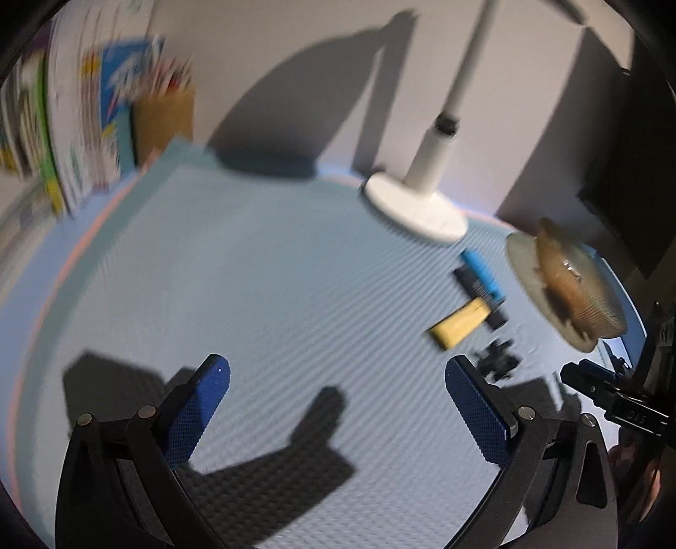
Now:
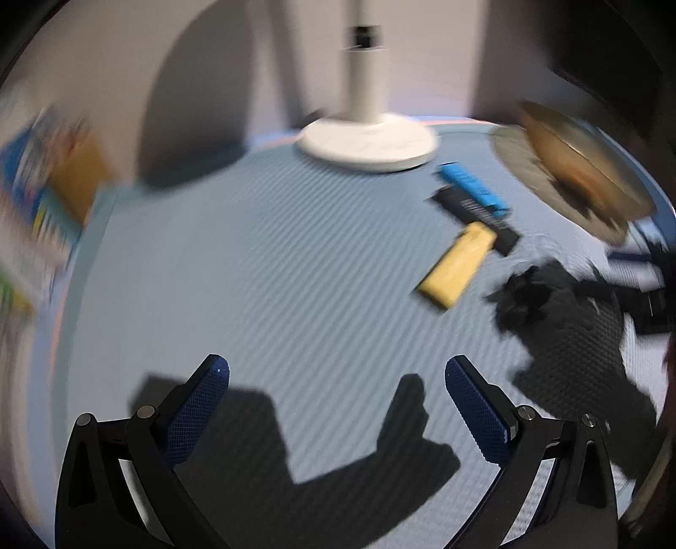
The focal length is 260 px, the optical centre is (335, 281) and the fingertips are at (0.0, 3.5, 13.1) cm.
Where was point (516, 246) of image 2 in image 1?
[501, 326]
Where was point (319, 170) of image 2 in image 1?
[375, 219]
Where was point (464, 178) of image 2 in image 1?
[478, 264]
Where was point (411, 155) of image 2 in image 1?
[445, 233]
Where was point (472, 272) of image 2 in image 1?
[468, 331]
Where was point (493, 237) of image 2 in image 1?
[487, 313]
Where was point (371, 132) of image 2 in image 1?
[421, 202]
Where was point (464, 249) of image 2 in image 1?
[466, 314]
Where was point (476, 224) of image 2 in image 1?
[478, 300]
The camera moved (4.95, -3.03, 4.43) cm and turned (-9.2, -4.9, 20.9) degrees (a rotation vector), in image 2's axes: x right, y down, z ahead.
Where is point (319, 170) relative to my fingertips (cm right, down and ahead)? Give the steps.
Match in image 1: (375, 219)
Lens distortion: small
Without the rotation = (375, 219) rotated by (9.2, 4.9, -20.9) degrees = (366, 157)
Shift in x = 366 - 319 = 47 px
Pixels from centre = 366 - 335 = 31 px
Depth = (focal length * move right - pixels from centre * move ahead) / shift = (260 * 4.95 - 31 * 4.43) / 47 = (1287 - 137.33) / 47 = 1149.67 / 47 = 24.5 cm
Right of the camera ~ -1.6 cm
Down from the camera ~ -11.3 cm
From the fingertips = (right, down, depth) - fingertips = (-1.6, -11.3, 24.5) - (0.0, 3.5, 13.1) = (-1.6, -14.8, 11.4) cm
Would the fingertips close on that exact spot? no
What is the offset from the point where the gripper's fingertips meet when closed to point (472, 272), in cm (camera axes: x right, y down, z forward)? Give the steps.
Match in image 1: (468, 331)
Lens distortion: noticeable, but triangulation still works here
Without the rotation = (468, 331) rotated by (9.2, 4.9, -20.9) degrees = (499, 234)
Shift in y = 234 - 272 = -38 px
Pixels from centre = 234 - 281 = -47 px
Depth = (focal length * move down - pixels from centre * move ahead) / shift = (260 * (-3.03) - (-47) * 4.43) / (-38) = (-787.8 - (-208.21)) / (-38) = -579.59 / (-38) = 15.3 cm
Right of the camera ~ 9.0 cm
Down from the camera ~ -0.6 cm
From the fingertips = (right, down, depth) - fingertips = (9.0, -0.6, 15.3) - (0.0, 3.5, 13.1) = (9.0, -4.1, 2.2) cm
Would the fingertips close on that exact spot? no
